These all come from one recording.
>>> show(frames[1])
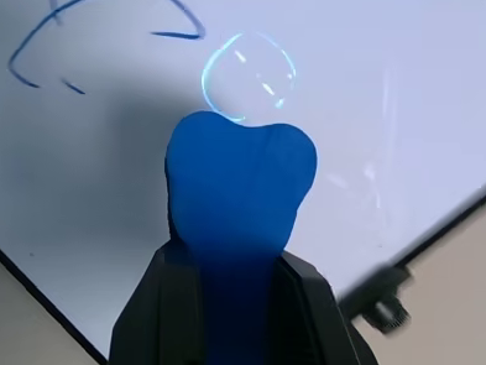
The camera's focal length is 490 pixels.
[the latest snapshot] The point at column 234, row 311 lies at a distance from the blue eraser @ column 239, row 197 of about 0.029 m.
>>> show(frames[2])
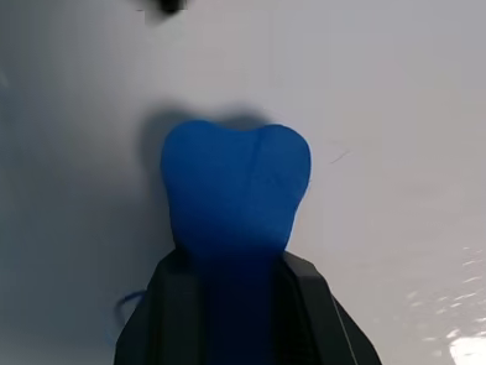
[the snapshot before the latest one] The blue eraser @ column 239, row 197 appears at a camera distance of 0.118 m.
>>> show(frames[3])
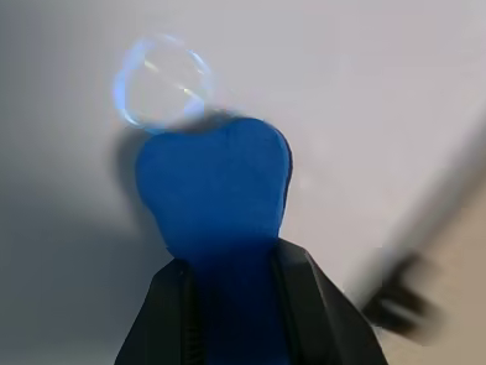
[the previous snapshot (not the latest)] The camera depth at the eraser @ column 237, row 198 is 0.131 m.
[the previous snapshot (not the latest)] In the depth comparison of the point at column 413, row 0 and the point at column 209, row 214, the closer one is the point at column 209, row 214.
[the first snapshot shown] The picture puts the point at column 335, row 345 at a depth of 0.092 m.
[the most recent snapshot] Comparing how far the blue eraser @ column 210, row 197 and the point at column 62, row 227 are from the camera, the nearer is the blue eraser @ column 210, row 197.
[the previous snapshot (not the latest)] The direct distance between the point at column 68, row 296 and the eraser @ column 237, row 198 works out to 0.068 m.
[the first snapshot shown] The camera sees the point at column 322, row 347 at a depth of 0.092 m.
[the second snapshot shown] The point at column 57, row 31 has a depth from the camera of 0.151 m.
